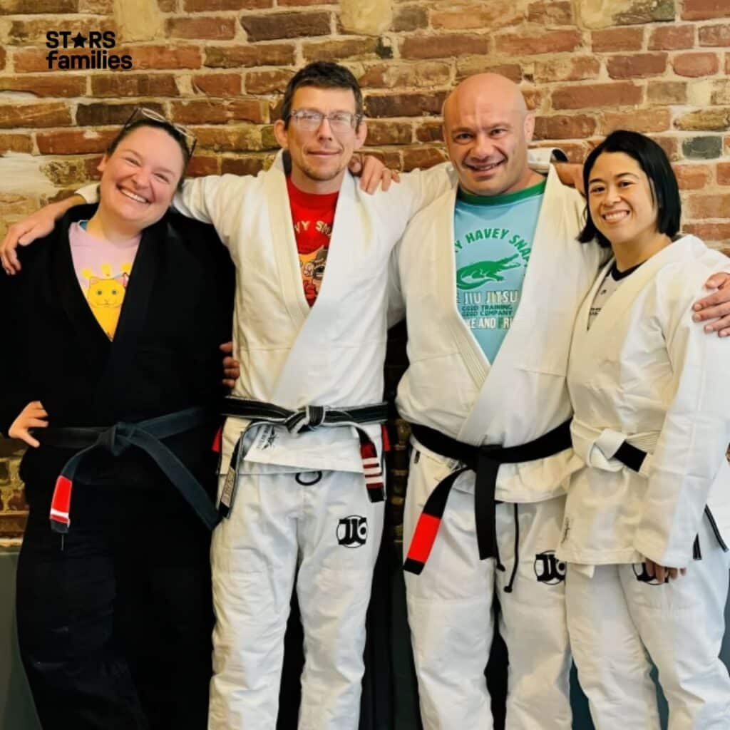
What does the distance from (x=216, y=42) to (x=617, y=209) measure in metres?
1.22

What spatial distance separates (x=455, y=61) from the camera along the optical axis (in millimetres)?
2053

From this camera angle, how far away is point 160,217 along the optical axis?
1.87 metres

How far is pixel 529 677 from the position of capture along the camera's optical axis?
183cm

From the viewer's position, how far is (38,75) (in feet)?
6.91

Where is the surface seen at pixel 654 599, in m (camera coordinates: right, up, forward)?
(0.64, -0.52, 1.63)

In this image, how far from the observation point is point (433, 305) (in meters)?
1.82

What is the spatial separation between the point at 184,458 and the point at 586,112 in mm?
1443

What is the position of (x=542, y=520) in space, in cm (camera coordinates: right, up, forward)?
(43, -38, 179)

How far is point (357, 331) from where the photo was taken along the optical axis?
1.83 m

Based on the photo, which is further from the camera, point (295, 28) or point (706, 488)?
point (295, 28)

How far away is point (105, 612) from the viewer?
1.88 meters

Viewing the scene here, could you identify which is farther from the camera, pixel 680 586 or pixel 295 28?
pixel 295 28

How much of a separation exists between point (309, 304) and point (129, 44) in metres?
0.98

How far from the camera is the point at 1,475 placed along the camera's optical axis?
2.21 meters

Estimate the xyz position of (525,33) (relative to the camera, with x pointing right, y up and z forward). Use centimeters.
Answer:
(45, 92, 204)

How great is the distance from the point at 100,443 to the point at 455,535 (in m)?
0.90

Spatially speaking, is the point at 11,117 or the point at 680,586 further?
the point at 11,117

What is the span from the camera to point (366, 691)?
208cm

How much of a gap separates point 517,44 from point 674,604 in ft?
4.92

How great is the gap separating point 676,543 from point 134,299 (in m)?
1.36
